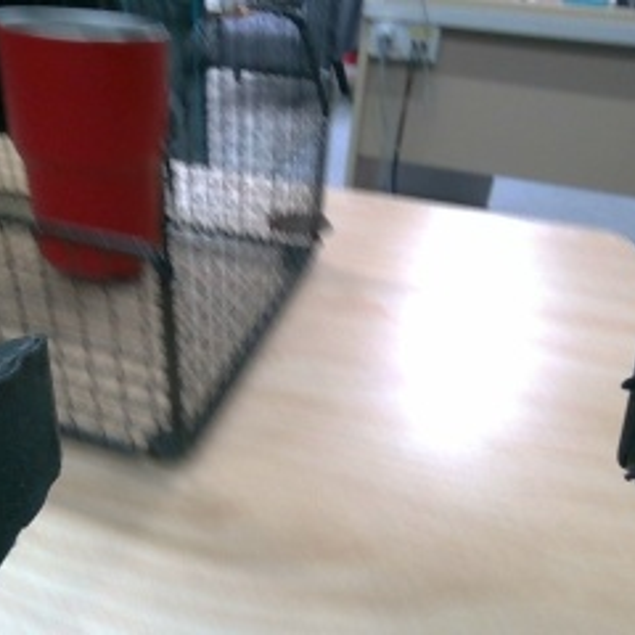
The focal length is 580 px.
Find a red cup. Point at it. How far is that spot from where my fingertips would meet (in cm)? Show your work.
Where the fingertips would meet: pixel (335, 361), depth ≈ 11.2 cm
Red cup: pixel (83, 56), depth ≈ 26.4 cm
Forward = object depth - fingertip depth = 26.4 - 11.2 = 15.2 cm
Right of the fingertips ≈ -10.4 cm
Down from the fingertips ≈ -13.0 cm
Total distance = √(forward² + right² + down²) = √(15.2² + (-10.4)² + (-13.0)²) = 22.5 cm
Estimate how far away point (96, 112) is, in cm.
27.9
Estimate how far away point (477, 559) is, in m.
0.204
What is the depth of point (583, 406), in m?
0.274
